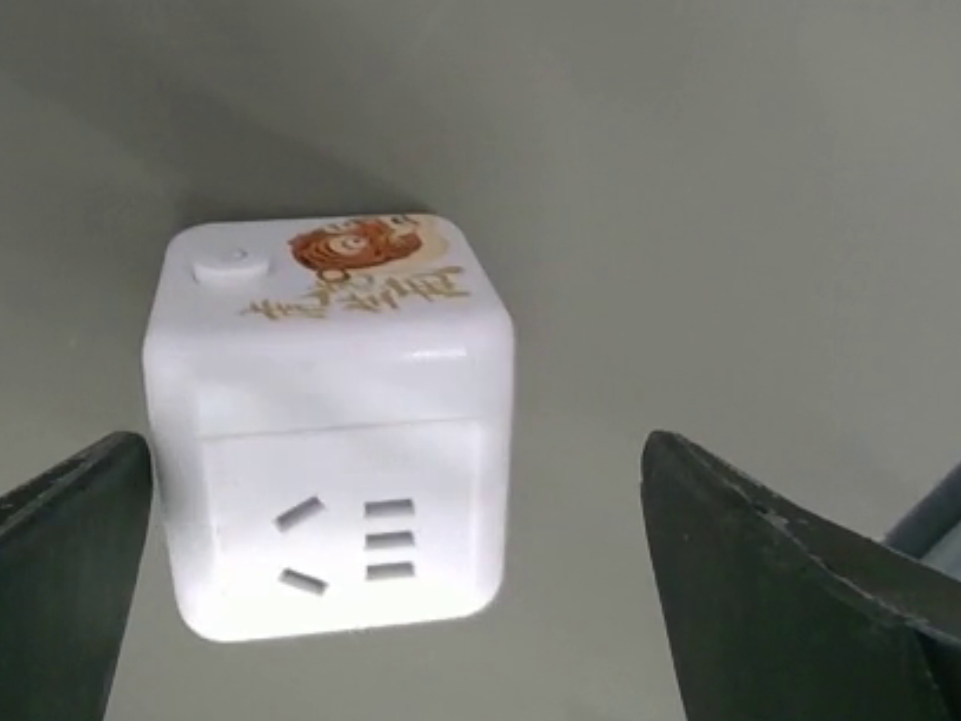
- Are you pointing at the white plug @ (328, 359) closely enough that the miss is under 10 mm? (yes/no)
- no
